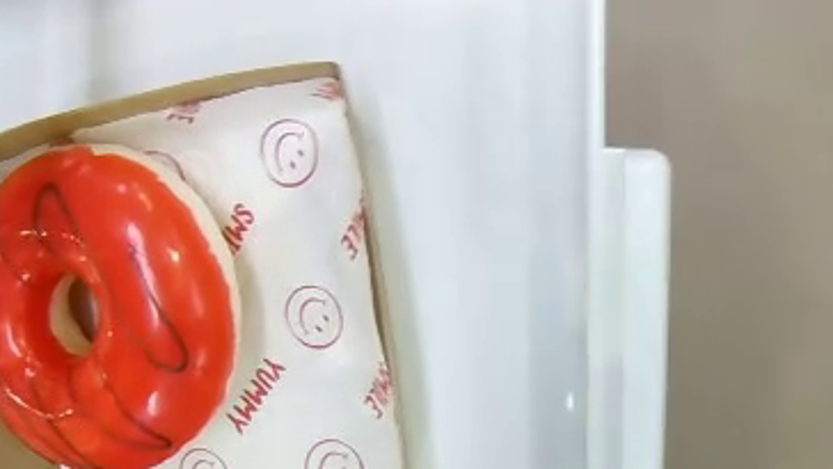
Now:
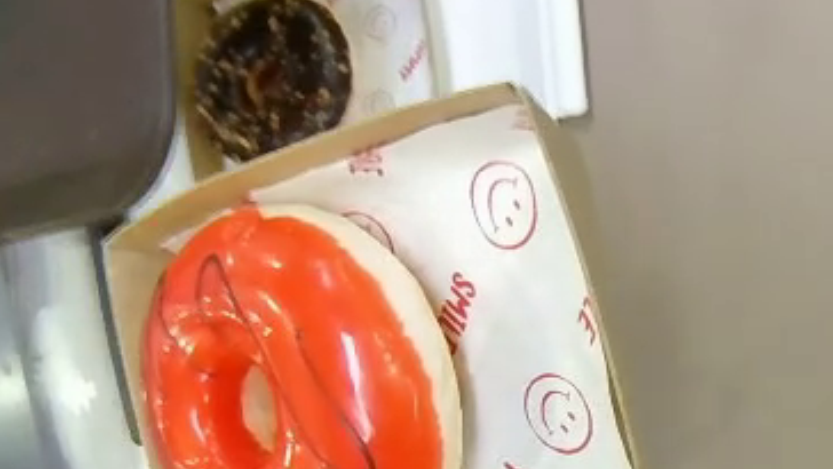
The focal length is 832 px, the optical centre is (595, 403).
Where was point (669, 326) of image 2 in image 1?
[780, 202]
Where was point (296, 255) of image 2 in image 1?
moved
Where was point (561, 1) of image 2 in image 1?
out of view
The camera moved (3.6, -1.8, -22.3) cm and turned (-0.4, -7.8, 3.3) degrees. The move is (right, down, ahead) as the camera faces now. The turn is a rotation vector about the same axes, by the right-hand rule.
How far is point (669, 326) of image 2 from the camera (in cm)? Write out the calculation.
Same point in image 1: (780, 202)
Lens distortion: small
With the camera's turn undone = (780, 202) rotated by (0.4, 7.8, -3.3) degrees = (891, 174)
Parallax in x = 891 - 669 = 222 px
Pixels from centre = 891 - 595 = 296 px
Depth = (focal length * move right - pixels from centre * move ahead) / parallax = (832 * 3.6 - 296 * (-22.3)) / 222 = (2995.2 - (-6600.8)) / 222 = 9596 / 222 = 43.2 cm
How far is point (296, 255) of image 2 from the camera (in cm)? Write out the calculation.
Same point in image 1: it moved, so can't triangulate
Depth by eye ≈ 15.4 cm
